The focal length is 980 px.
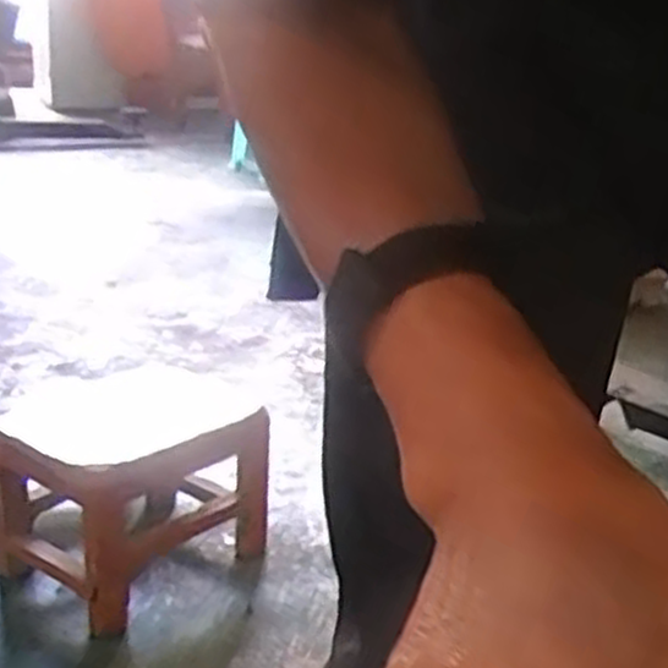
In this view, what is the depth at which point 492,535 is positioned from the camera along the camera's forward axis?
0.246m

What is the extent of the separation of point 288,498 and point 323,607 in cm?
30.5

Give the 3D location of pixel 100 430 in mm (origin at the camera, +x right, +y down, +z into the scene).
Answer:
(-459, 190, 1926)

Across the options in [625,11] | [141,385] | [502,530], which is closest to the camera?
[502,530]

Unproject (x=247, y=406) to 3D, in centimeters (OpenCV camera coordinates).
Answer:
(-18.5, 15.7, 210.0)

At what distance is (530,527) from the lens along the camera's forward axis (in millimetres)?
239

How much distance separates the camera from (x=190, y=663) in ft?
3.840

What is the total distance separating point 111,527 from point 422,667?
1007 mm

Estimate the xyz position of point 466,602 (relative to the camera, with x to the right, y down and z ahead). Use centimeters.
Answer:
(3.3, 6.6, 23.6)

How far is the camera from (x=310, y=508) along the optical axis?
1.519 meters

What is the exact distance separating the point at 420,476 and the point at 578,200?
0.198 metres

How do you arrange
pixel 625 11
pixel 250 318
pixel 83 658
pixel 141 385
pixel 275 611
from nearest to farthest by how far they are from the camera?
pixel 625 11 < pixel 83 658 < pixel 275 611 < pixel 141 385 < pixel 250 318

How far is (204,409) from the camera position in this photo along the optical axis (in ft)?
6.822

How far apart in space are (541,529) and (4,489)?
44.86 inches

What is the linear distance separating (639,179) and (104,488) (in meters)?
0.865

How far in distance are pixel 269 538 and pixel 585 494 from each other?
123.9cm

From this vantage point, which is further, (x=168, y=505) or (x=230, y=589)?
(x=168, y=505)

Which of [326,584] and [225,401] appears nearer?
[326,584]

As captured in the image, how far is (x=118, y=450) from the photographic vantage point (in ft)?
6.319

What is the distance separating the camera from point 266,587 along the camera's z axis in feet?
4.382

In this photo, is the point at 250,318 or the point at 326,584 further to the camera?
the point at 250,318

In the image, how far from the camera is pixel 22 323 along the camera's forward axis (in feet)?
7.734

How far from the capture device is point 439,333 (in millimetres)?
293
